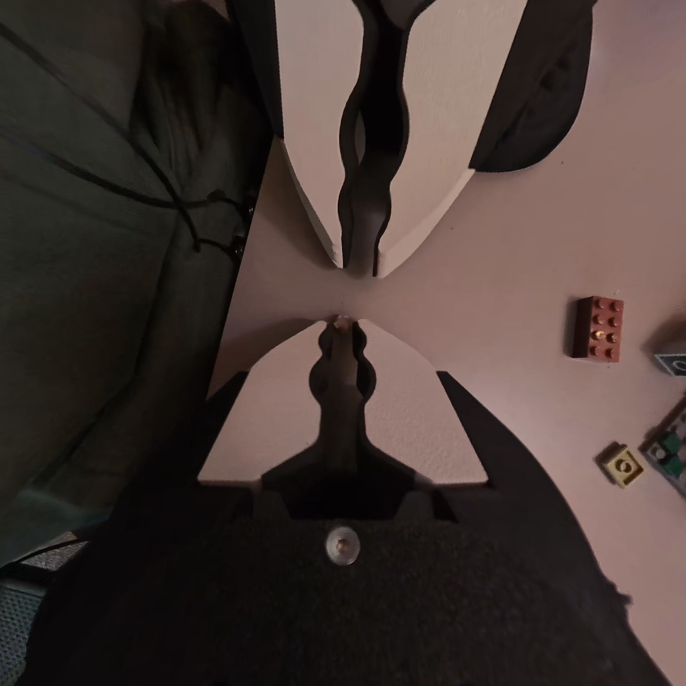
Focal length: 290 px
What distance separates the surface at (381, 100) from the camera? Round it.
~6 in
Length of the straight line joining the surface at (525, 358) and the surface at (605, 90)? Round it.
~6 in
Not the pixel distance, the real one: how far is the surface at (97, 366) from the surface at (509, 274)? Round it.
~8 in
Find out if the surface at (654, 50) is farther than 12 in from the camera
no
the surface at (525, 358) vs the surface at (97, 366), which is further away
the surface at (525, 358)
